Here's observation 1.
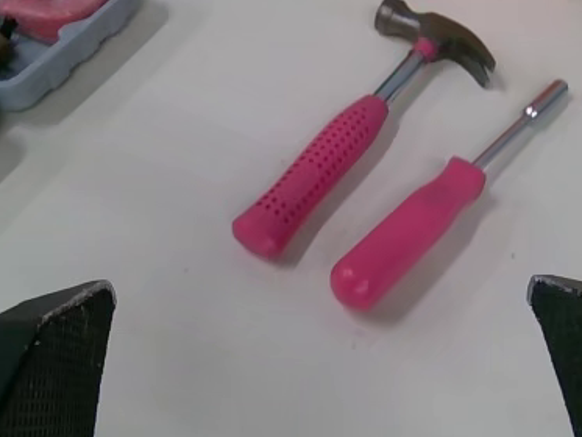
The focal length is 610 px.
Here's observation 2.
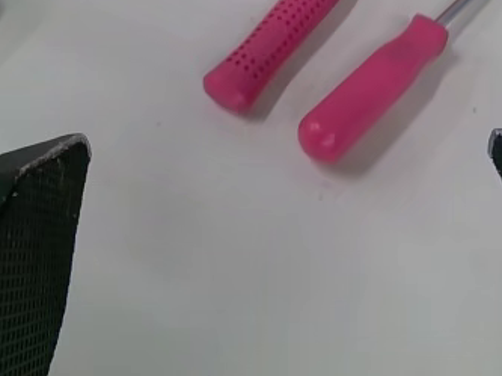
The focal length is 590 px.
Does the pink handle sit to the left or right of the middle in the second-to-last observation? right
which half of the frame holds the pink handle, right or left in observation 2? right
